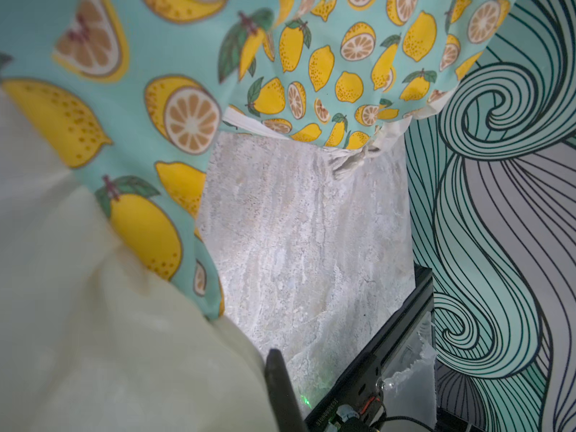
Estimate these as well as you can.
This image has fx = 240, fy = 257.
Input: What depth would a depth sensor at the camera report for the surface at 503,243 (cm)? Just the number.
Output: 38.0
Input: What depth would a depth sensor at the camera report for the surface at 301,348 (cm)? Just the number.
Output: 23.0
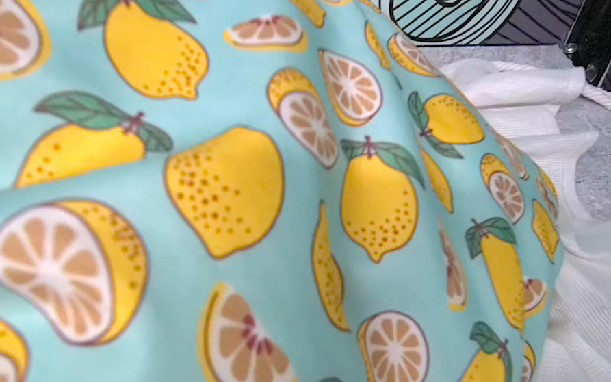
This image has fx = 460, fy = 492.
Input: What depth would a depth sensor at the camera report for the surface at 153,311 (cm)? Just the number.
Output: 6.9
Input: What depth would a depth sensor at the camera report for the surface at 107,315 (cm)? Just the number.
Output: 6.6
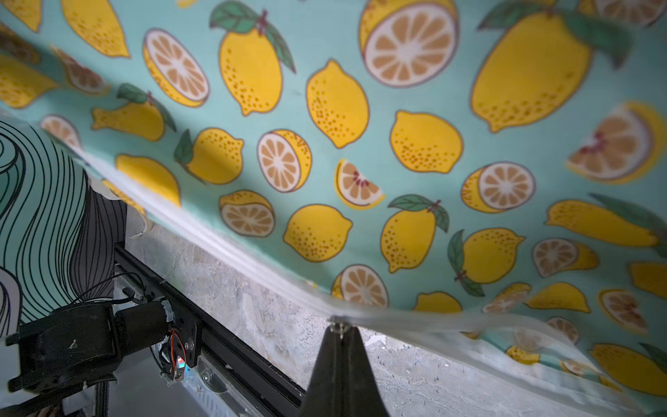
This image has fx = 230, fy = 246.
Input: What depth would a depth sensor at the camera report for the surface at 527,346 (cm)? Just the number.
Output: 14.7
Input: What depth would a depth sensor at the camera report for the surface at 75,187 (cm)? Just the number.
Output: 47.7
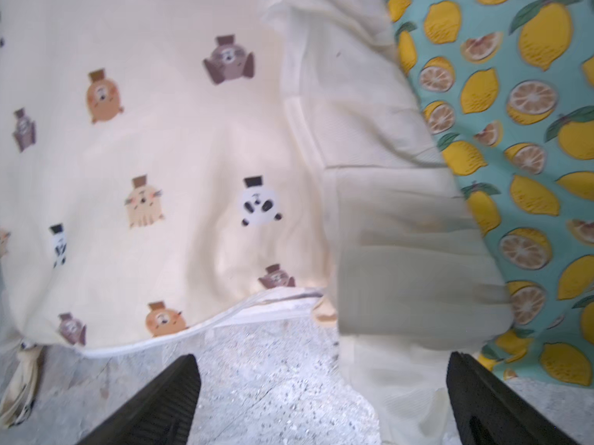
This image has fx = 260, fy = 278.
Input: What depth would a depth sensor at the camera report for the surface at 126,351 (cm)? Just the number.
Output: 20.2
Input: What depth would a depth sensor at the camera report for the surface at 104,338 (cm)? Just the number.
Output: 19.9
